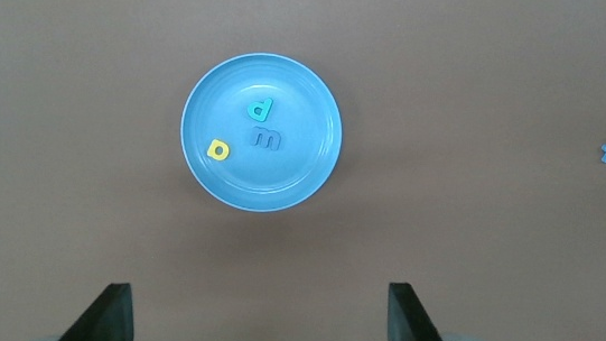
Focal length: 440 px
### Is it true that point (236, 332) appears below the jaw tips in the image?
Yes

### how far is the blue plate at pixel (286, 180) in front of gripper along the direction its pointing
Roughly 39.4 cm

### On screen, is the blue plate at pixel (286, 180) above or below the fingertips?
Above

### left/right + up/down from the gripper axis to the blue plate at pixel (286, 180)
0.6 cm right, then 3.9 cm down

